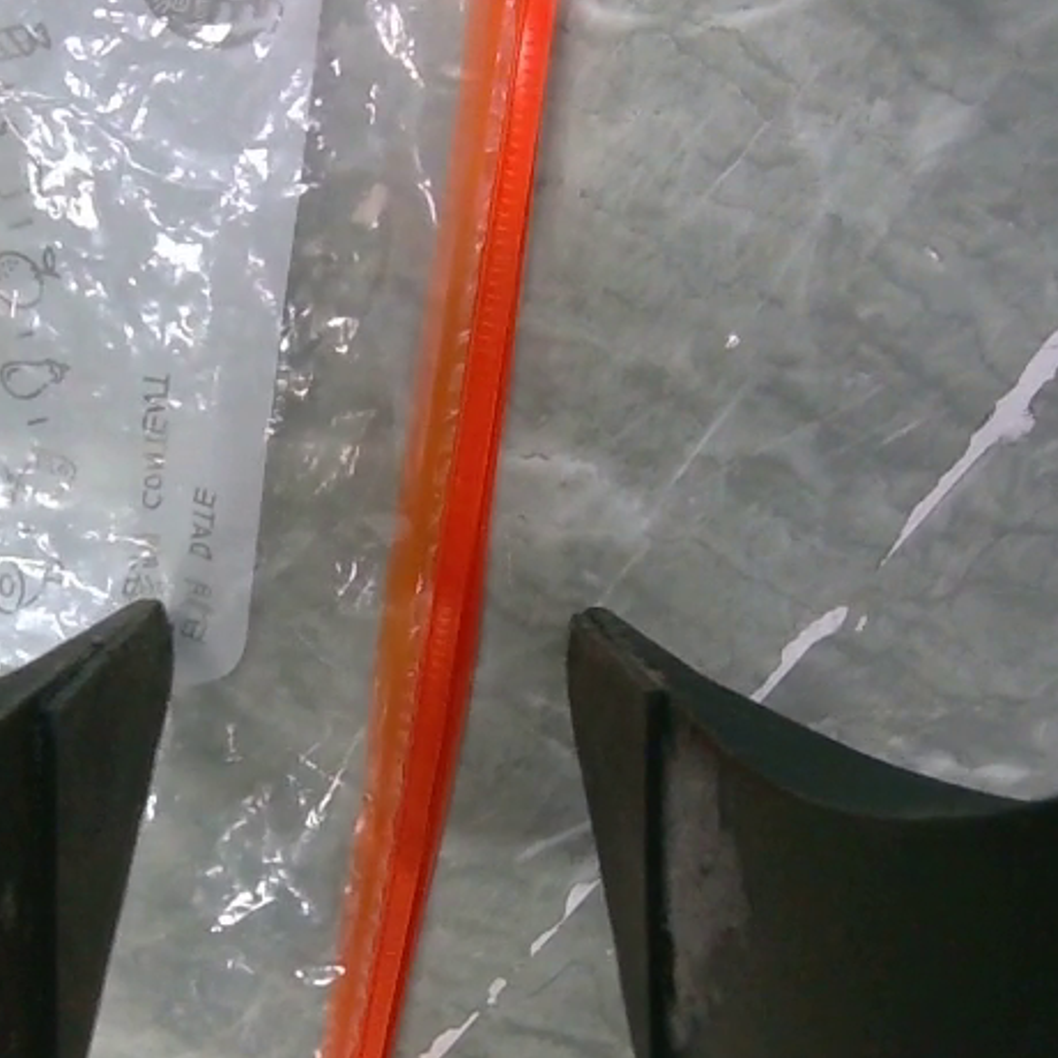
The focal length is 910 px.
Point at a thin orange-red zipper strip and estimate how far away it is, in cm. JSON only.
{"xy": [435, 578], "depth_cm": 15.1}
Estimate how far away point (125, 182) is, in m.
0.14
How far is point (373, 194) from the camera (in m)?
0.14
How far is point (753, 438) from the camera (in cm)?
14.5
